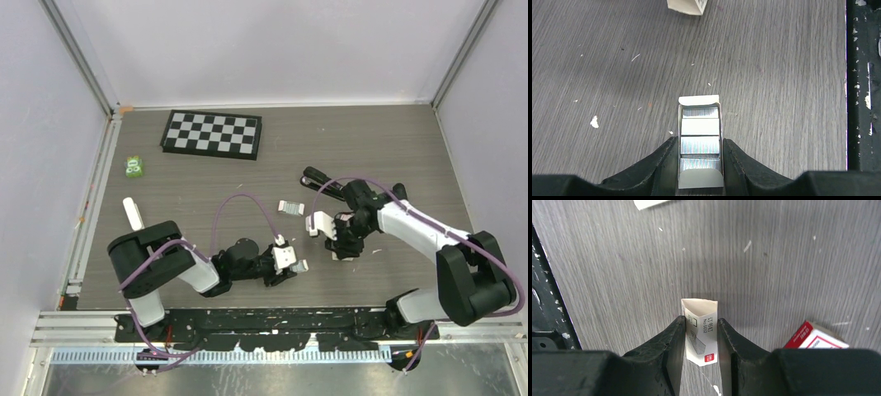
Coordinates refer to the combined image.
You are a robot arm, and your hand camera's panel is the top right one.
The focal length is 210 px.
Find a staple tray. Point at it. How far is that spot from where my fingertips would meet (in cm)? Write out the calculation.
Where the fingertips would meet: at (700, 142), depth ≈ 14.9 cm
Staple tray: at (699, 145), depth ≈ 14.0 cm
Ahead = object depth - fingertip depth = 14.0 - 14.9 = -0.9 cm
Right of the fingertips ≈ 0.0 cm
Down from the fingertips ≈ 0.1 cm
Total distance = sqrt(ahead^2 + right^2 + down^2) = sqrt((-0.9)^2 + 0.0^2 + 0.1^2) = 0.9 cm
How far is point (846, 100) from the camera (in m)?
0.160
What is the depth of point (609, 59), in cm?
18.4
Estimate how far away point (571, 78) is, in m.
0.180
